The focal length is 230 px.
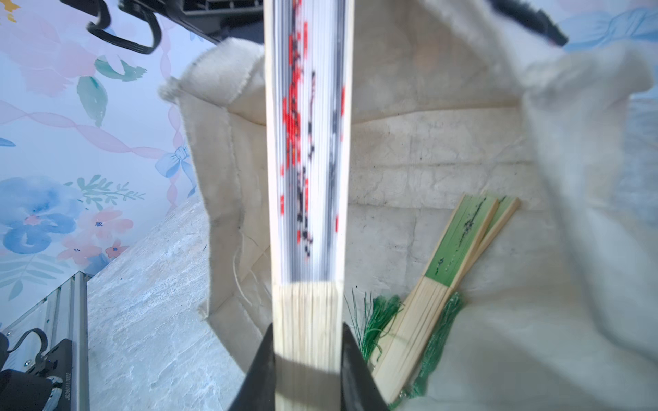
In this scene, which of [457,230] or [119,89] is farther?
[119,89]

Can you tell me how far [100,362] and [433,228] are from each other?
0.496m

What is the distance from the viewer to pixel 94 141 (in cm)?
50.2

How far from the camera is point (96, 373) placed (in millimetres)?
327

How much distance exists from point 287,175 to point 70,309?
0.651 m

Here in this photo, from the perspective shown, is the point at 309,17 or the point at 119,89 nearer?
the point at 309,17

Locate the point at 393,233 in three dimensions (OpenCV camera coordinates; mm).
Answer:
(98, 33, 294)

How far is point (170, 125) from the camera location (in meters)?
0.591

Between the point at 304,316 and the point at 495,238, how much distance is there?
24.5cm

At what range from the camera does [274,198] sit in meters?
0.070

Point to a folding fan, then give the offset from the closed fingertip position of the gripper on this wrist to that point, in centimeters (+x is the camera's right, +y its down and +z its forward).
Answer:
[307,160], offset (-0.4, -6.3, -2.6)

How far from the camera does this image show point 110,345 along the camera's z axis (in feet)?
1.163

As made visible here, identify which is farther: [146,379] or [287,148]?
[146,379]

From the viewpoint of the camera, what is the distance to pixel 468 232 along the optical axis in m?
0.226

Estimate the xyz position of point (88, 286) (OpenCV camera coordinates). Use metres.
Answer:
(-0.485, 0.161, 0.489)

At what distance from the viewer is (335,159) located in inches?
2.74

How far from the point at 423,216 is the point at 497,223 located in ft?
0.252

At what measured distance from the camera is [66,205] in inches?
19.66
